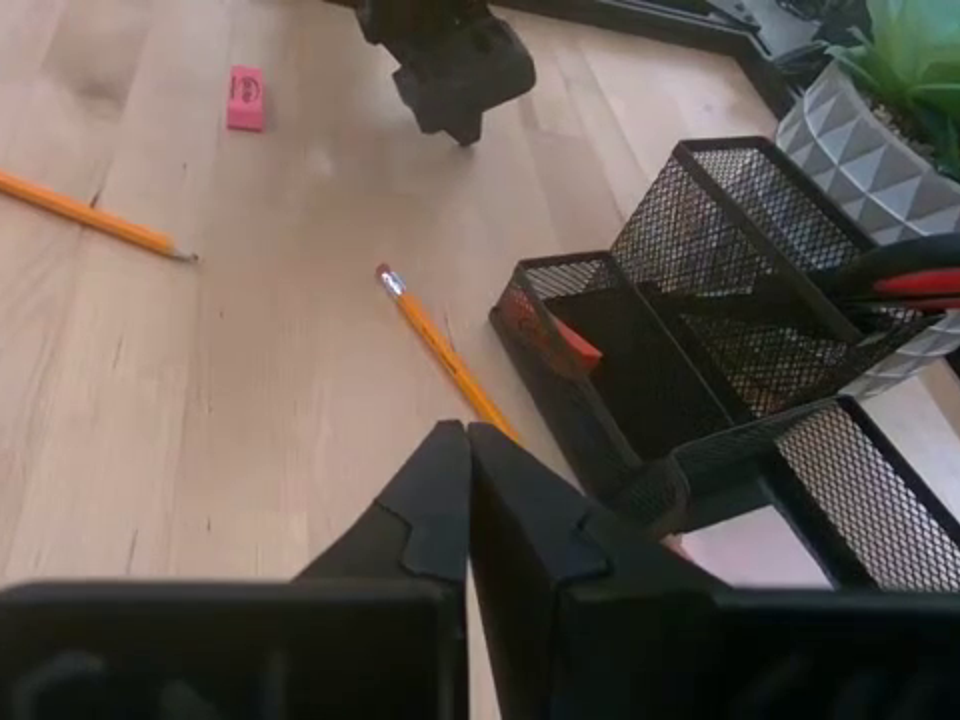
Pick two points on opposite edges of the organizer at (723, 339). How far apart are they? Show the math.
Physical size: about 14.5 cm
Edges: (547, 421), (836, 211)
Size in the image = sqrt((836 - 547)^2 + (421 - 211)^2) = 357 px
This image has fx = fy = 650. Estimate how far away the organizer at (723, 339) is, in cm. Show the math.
Depth = focal length * physical size / size in the image = 650 * 14.5 / 357 = 26.4 cm
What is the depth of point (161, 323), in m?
0.267
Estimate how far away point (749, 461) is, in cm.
28.6
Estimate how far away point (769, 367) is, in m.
0.263
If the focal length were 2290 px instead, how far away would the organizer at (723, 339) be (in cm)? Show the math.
Depth = focal length * physical size / size in the image = 2290 * 14.5 / 357 = 93.0 cm
